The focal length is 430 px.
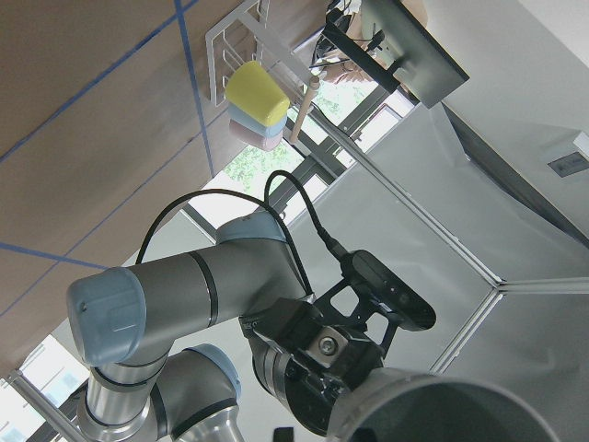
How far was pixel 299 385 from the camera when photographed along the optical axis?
30.5cm

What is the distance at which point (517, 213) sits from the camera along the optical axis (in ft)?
9.90

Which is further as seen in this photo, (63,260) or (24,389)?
(24,389)

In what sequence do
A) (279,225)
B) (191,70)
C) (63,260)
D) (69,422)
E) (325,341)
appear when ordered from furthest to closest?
(69,422) → (63,260) → (191,70) → (279,225) → (325,341)

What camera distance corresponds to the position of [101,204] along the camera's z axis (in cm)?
81.3

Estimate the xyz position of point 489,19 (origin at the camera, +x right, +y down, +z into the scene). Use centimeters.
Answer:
(99.4, -104.3, 218.5)

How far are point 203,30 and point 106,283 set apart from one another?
0.45m

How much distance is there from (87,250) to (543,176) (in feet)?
9.26

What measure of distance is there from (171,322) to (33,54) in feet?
0.98

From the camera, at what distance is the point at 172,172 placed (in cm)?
99.5

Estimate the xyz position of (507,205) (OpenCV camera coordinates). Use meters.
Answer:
(1.498, -0.125, 3.017)

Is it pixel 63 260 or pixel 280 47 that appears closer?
pixel 280 47

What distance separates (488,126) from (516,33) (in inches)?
29.98

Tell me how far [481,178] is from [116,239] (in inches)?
105.21

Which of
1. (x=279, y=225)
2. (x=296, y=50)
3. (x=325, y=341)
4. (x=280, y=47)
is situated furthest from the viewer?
(x=296, y=50)

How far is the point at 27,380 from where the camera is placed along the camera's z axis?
1.16 meters

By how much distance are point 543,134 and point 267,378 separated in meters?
2.70

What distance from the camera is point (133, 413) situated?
1.514ft

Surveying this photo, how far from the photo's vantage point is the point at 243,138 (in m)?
0.81

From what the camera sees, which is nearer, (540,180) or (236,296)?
(236,296)

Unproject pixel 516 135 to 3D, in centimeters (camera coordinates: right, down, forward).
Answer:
(139.2, -55.0, 268.5)

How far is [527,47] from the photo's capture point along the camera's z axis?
215.1cm

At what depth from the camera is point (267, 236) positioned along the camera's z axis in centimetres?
43.8
